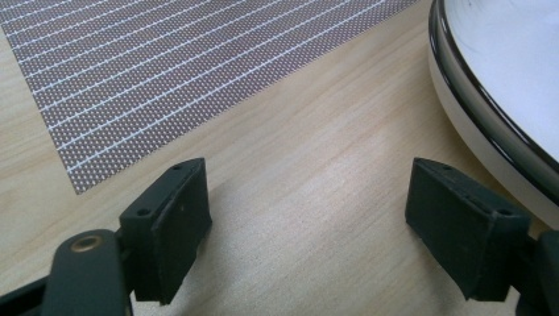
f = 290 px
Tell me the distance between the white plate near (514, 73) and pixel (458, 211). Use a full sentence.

The real-world distance between the white plate near (514, 73) and pixel (458, 211) is approximately 93mm.

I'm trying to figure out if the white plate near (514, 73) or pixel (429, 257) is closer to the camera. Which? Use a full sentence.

Weighing the white plate near (514, 73) against pixel (429, 257) for camera distance, the nearer is pixel (429, 257).

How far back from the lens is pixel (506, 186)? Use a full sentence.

The camera is separated from pixel (506, 186) by 87mm.

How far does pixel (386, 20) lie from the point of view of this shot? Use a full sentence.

Pixel (386, 20) appears at a camera distance of 161mm.

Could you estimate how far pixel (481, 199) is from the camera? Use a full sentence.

Pixel (481, 199) appears at a camera distance of 66mm.

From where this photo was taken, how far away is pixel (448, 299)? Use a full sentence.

By my estimate, pixel (448, 299) is 92mm from the camera.

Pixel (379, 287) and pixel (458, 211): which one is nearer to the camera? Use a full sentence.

The nearer to the camera, of pixel (379, 287) and pixel (458, 211), is pixel (458, 211).

